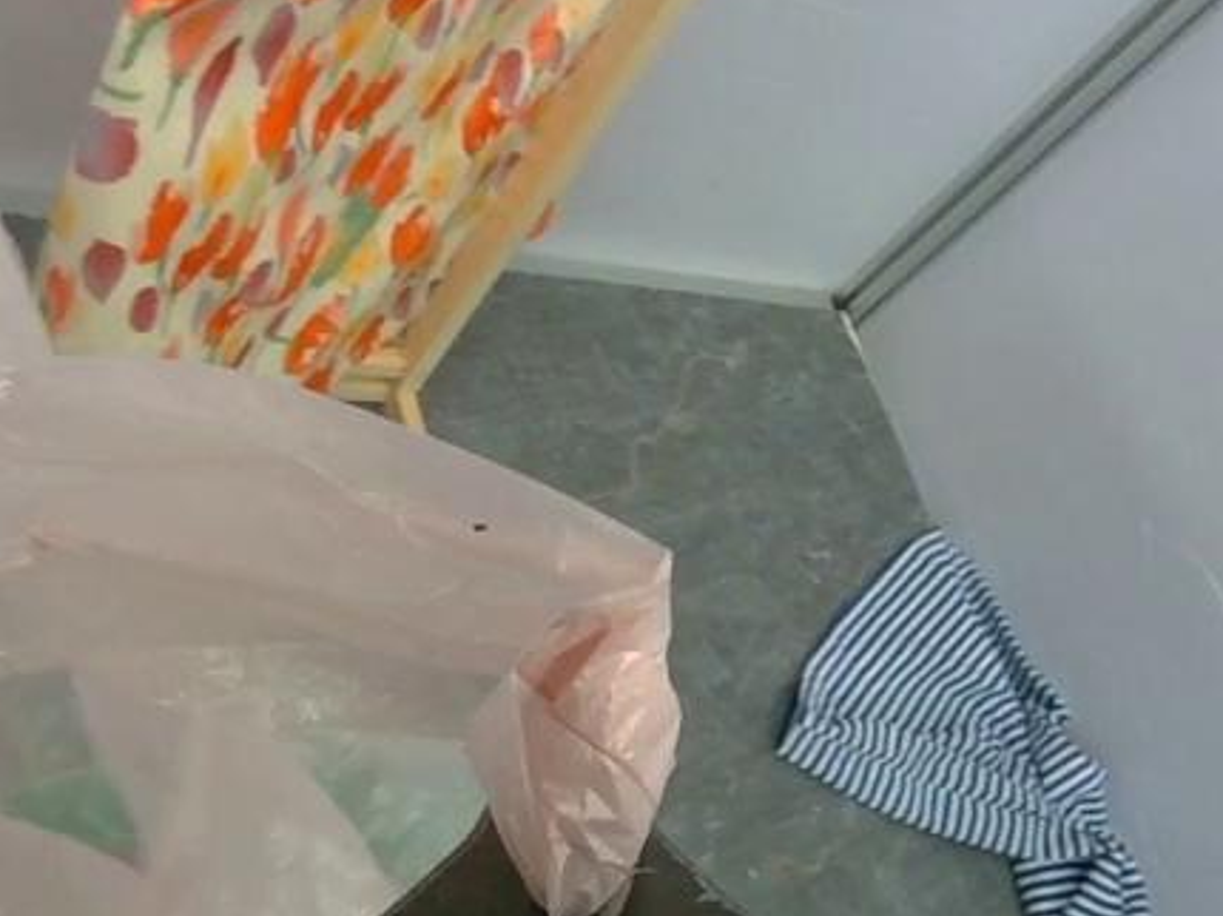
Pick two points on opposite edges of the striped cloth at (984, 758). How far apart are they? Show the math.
True size ≈ 28.1 cm
Endpoints: (837, 623), (1148, 907)
Size in the image = √((1148 − 837)² + (907 − 623)²) = 421 px
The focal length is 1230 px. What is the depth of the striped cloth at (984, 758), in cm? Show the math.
Distance = focal length × true size / size in the image = 1230 × 28.1 / 421 = 82.1 cm
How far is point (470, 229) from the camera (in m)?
0.654
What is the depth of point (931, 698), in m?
0.869
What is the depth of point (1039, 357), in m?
0.924
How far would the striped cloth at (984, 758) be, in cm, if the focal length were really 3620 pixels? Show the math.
Distance = focal length × true size / size in the image = 3620 × 28.1 / 421 = 241.6 cm
